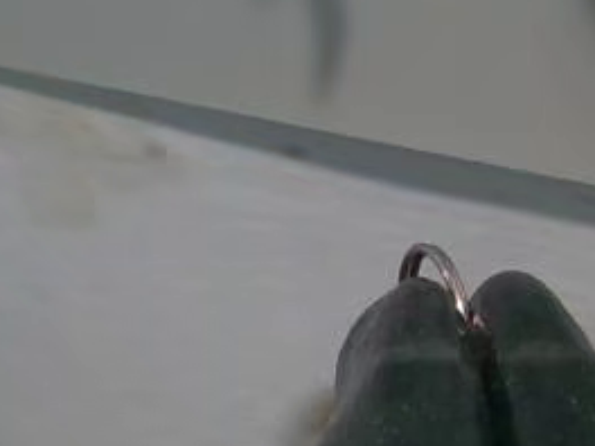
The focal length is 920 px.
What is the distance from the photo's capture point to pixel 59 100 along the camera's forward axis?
0.305 metres

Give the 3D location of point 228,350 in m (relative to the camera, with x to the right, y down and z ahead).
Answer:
(-0.023, 0.042, 0.305)

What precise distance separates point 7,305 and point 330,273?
0.561 feet

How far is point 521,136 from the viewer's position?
206mm

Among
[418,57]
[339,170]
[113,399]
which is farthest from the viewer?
[113,399]

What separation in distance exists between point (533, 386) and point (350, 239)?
18.1cm

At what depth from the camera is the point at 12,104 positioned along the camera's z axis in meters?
0.321

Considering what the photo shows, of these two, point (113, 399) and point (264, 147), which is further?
point (113, 399)

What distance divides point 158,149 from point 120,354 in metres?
0.095

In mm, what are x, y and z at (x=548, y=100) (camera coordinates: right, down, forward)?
(56, -27, 198)

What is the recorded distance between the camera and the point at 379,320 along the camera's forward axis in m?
0.089

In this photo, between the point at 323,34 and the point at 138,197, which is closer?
the point at 323,34

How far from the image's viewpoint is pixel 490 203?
220 millimetres

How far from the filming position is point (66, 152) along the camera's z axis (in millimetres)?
314

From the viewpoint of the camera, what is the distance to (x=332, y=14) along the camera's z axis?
22.4 cm

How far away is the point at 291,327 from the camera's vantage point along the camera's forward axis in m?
0.282

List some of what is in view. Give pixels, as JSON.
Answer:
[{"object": "thin metal key ring", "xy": [440, 264]}]

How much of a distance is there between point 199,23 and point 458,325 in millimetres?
183
